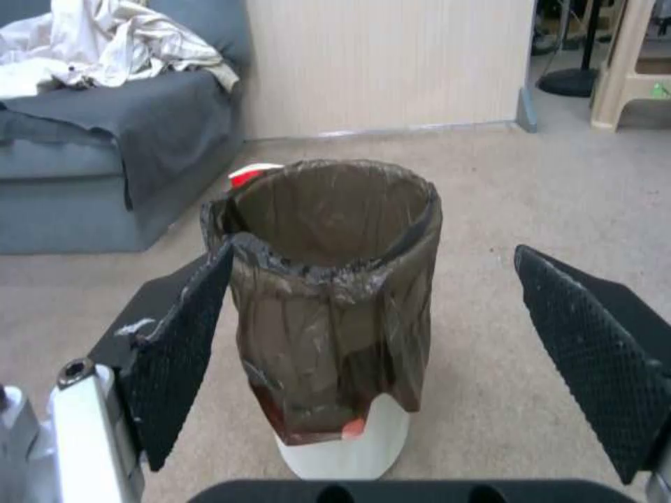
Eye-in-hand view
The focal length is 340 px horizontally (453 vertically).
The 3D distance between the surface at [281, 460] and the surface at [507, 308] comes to 43.8 cm.
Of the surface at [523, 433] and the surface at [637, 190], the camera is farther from the surface at [637, 190].
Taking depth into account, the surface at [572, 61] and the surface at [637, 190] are 166.1 cm apart.
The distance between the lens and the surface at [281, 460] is 44.0 cm.
